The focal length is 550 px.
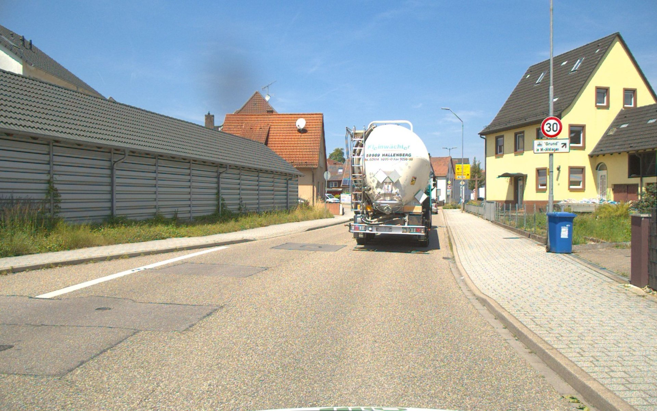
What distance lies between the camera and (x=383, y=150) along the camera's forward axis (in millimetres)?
16460

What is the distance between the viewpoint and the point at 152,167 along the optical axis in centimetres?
2017

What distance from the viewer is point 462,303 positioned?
341 inches

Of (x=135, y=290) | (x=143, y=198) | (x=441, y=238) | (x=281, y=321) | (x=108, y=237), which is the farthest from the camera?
(x=441, y=238)

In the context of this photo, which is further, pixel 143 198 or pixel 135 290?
pixel 143 198

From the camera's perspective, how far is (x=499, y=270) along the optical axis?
12.4 m

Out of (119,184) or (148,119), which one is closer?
(119,184)

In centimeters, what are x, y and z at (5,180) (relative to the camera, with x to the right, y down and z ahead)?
(-802, -51, 1350)

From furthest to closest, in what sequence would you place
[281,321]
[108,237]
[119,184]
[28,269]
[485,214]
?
[485,214]
[119,184]
[108,237]
[28,269]
[281,321]

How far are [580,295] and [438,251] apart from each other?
906 cm

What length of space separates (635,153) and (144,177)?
30.1 meters

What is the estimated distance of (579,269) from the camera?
11608mm

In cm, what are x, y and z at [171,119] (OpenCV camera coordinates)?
(-790, -385, 2688)

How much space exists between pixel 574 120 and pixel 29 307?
38373mm

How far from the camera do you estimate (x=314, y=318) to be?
7.33 metres

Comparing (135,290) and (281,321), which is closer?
(281,321)

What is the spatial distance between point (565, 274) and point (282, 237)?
12580 mm

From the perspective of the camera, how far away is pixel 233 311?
7711 mm

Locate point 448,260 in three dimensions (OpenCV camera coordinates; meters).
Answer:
(3.16, 1.53, 15.23)

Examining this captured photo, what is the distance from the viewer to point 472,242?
63.4 ft

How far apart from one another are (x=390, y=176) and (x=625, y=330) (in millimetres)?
10364

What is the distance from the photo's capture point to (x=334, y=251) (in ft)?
55.6

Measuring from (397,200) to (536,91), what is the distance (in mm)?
33189
